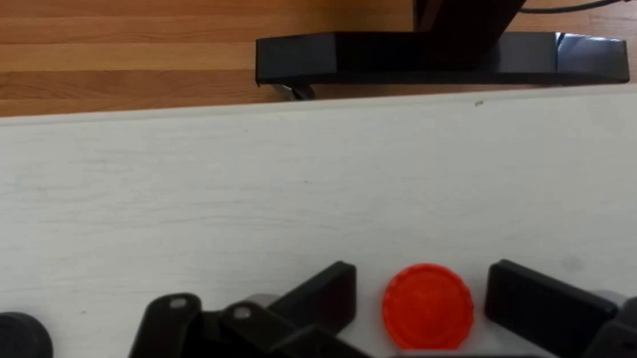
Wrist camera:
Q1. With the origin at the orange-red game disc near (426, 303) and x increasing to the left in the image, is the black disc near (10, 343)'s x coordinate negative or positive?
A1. Positive.

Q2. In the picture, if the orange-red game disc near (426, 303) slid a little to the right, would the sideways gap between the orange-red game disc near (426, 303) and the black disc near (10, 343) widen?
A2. Yes.

